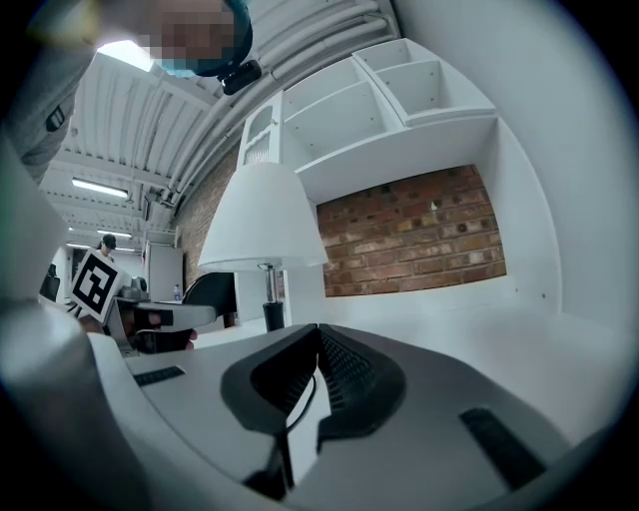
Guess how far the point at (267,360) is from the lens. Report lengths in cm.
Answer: 6.0 cm
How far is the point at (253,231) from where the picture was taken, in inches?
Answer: 6.4 in
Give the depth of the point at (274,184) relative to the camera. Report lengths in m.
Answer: 0.203 m
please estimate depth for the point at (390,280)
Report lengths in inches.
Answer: 22.2 in
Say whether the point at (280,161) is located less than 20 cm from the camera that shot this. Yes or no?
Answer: No
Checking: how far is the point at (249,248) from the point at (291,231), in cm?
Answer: 5.6 cm
